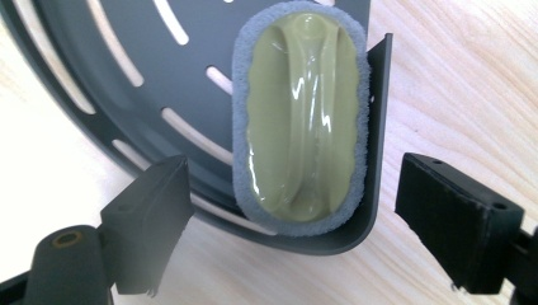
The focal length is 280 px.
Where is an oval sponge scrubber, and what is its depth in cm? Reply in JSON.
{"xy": [301, 70], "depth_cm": 13.7}
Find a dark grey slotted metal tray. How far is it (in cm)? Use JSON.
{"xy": [178, 88], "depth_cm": 18.1}
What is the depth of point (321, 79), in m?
0.139
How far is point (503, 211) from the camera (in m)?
0.063
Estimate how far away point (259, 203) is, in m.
0.161
